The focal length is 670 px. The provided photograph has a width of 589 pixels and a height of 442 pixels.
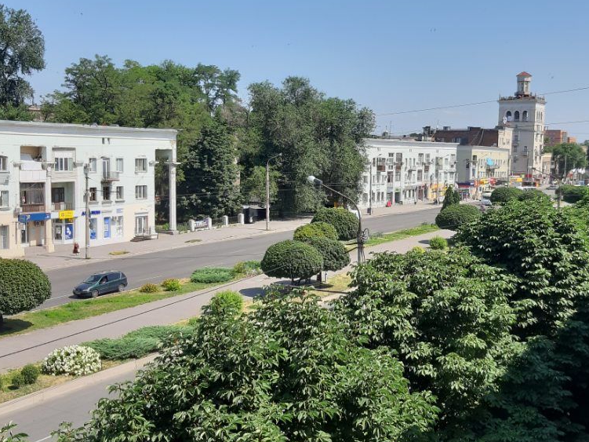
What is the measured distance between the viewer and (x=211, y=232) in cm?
5087

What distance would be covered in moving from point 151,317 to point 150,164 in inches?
924

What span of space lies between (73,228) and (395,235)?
21.2m

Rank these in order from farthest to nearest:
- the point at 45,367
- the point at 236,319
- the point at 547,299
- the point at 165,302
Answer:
1. the point at 165,302
2. the point at 45,367
3. the point at 547,299
4. the point at 236,319

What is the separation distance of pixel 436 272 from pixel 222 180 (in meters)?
43.5

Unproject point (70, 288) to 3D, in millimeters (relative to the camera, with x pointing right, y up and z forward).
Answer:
(-9909, -3004, 31262)

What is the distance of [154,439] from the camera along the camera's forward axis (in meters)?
7.63

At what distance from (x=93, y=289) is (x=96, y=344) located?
8324 millimetres

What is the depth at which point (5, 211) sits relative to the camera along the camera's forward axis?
130ft

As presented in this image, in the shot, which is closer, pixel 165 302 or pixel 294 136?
pixel 165 302

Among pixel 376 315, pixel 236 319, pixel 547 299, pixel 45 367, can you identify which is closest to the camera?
pixel 236 319

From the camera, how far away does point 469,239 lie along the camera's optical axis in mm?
15153

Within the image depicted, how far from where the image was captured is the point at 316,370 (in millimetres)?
8408

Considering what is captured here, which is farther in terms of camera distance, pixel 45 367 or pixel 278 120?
pixel 278 120

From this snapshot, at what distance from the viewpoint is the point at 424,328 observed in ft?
36.2

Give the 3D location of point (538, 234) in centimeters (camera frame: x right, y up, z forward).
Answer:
(521, -29, 1384)

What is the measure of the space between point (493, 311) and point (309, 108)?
5065 cm

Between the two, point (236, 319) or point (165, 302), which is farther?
point (165, 302)

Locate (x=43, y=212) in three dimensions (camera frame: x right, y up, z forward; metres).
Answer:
(-14.63, 0.52, 41.38)

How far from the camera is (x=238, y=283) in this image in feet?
105

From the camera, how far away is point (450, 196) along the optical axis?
177ft

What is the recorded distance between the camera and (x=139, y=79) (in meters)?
67.8

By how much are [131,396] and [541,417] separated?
5903 mm
